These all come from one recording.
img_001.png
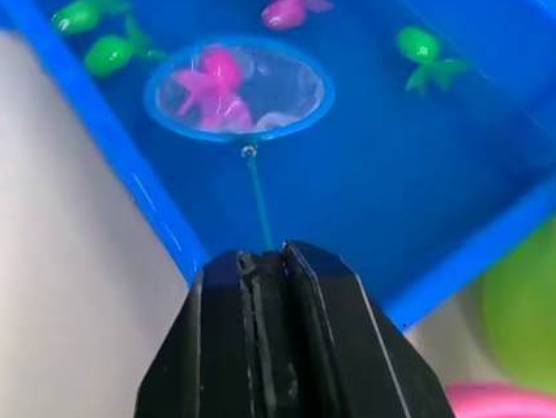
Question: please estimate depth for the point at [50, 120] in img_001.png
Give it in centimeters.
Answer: 22.8 centimetres

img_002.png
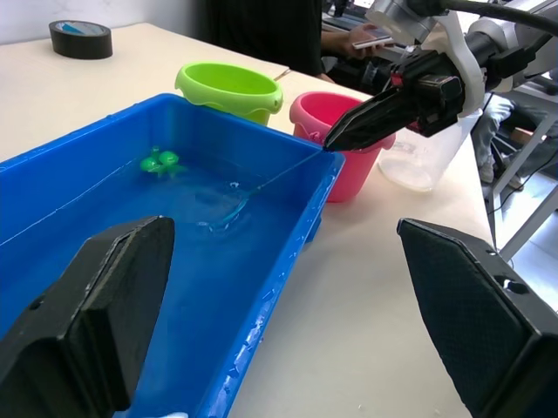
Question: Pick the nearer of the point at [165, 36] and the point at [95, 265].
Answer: the point at [95, 265]

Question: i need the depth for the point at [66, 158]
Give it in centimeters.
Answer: 25.2 centimetres

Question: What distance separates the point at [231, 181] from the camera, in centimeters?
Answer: 36.2 centimetres

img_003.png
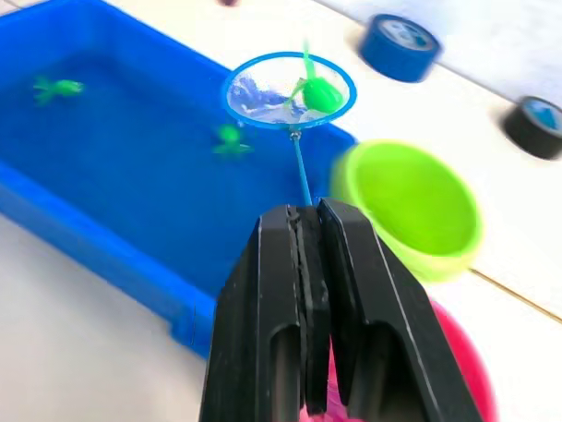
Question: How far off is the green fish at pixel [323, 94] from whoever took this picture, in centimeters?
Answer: 22.9 centimetres

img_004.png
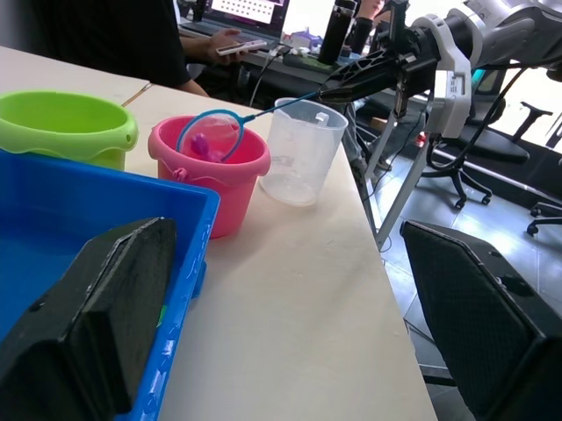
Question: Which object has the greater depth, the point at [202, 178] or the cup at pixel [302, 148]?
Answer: the cup at pixel [302, 148]

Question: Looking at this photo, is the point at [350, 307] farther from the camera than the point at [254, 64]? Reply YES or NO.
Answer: NO

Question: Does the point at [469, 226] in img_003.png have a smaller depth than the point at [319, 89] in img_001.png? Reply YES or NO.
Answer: NO

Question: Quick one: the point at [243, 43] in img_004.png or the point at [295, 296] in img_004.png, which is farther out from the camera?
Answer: the point at [243, 43] in img_004.png

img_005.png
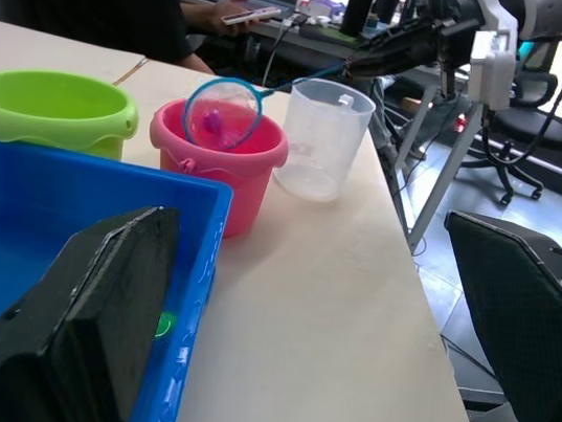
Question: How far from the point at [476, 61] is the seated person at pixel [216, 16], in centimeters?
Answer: 99.6 centimetres

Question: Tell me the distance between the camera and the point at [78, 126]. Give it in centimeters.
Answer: 28.0 centimetres

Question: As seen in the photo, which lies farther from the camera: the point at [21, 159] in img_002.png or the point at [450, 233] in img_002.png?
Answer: the point at [21, 159] in img_002.png

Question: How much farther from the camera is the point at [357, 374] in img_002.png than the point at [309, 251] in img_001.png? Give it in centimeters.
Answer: 15.0 centimetres

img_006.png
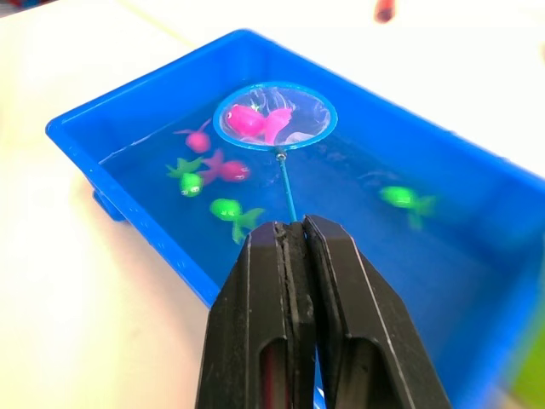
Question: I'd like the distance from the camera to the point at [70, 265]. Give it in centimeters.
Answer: 24.4 centimetres

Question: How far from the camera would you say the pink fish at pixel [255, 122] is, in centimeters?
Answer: 20.8 centimetres

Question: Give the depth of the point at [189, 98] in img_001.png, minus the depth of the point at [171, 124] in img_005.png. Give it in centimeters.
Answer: -14.0 centimetres

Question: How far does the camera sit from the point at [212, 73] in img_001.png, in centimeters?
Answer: 20.9 centimetres

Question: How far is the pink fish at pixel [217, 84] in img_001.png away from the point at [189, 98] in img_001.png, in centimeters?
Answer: 1.3 centimetres

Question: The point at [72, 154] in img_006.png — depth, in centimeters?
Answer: 22.7 centimetres

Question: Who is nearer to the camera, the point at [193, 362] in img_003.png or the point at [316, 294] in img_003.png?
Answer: the point at [316, 294] in img_003.png

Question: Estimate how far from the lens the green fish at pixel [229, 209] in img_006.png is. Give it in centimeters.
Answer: 23.7 centimetres

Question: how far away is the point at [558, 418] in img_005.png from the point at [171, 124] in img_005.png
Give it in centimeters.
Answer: 32.9 centimetres

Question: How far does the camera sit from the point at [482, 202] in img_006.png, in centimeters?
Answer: 22.5 centimetres

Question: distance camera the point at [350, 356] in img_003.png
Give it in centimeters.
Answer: 6.3 centimetres

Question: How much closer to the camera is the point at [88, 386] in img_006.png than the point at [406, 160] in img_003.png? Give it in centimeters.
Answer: 10.0 centimetres

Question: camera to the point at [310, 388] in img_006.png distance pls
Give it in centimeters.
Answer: 6.4 centimetres

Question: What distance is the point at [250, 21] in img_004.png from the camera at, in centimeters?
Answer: 136.0 centimetres

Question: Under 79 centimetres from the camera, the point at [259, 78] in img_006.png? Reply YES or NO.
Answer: YES

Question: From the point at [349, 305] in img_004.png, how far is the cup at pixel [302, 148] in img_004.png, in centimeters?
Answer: 17.8 centimetres

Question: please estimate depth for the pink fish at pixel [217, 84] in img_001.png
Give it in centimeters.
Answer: 20.8 centimetres

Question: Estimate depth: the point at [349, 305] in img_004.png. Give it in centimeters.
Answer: 30.7 centimetres

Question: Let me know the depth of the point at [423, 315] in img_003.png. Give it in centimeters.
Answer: 6.0 centimetres

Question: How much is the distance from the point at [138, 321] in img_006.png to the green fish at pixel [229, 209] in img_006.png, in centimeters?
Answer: 9.6 centimetres

